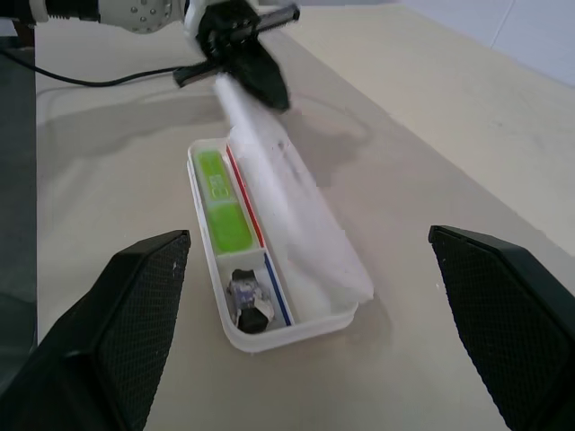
In this image, the depth of the green highlighter is roughly 26 centimeters.
